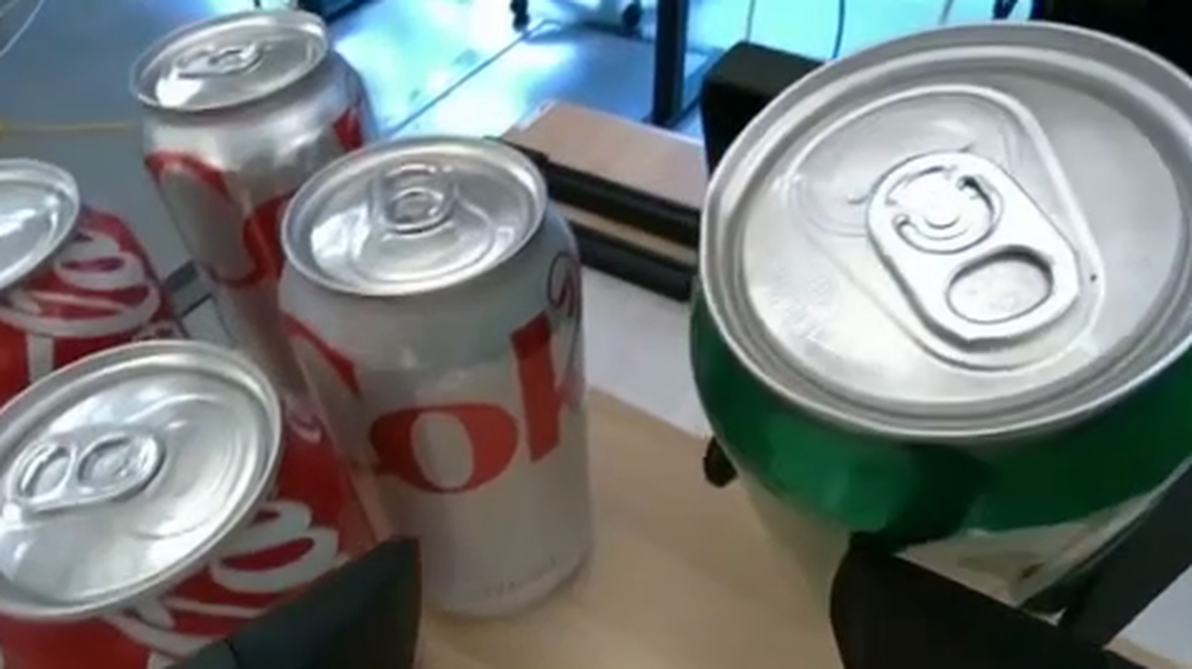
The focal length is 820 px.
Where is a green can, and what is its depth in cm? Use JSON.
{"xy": [981, 304], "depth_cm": 8.5}
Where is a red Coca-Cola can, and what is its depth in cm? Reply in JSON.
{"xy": [150, 503], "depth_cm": 12.5}
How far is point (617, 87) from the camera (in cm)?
233.7
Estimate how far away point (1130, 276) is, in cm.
8.2
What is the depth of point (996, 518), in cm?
9.0
